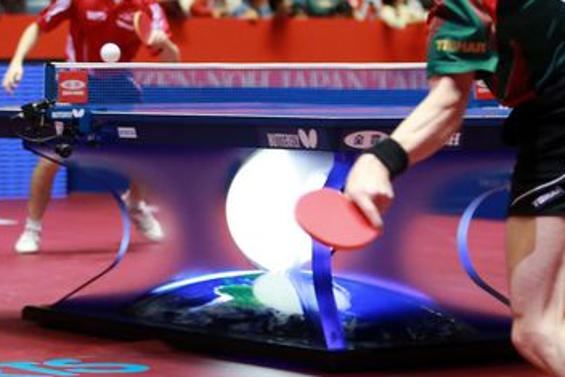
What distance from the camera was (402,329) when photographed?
7.88 meters

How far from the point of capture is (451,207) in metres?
7.96

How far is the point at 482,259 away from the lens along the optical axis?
1172 centimetres

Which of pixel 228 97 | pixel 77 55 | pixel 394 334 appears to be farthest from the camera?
pixel 77 55

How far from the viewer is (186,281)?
339 inches

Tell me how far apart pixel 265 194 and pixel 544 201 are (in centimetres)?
350

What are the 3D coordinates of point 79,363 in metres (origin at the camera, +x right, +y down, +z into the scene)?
(-0.77, 0.66, 7.69)

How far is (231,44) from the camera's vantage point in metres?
17.6

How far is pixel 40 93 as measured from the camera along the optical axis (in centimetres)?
1638

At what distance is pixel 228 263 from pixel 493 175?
1.24 metres

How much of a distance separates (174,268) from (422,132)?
13.9 feet

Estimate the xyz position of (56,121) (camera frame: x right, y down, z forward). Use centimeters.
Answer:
(-93, -28, 835)

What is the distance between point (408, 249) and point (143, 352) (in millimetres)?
1122

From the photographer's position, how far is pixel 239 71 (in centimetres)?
975

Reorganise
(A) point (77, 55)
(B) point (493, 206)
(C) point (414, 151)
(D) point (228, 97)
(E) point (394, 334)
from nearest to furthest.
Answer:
1. (C) point (414, 151)
2. (E) point (394, 334)
3. (D) point (228, 97)
4. (A) point (77, 55)
5. (B) point (493, 206)

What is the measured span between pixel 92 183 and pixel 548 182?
1196cm

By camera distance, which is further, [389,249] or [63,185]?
[63,185]

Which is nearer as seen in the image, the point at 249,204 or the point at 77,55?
the point at 249,204

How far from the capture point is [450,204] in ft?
26.1

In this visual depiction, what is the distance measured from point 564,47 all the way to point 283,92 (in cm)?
490

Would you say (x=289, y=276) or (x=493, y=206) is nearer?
(x=289, y=276)

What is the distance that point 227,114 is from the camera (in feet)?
26.2

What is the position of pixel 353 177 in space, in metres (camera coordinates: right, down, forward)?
(0.15, -0.02, 4.35)
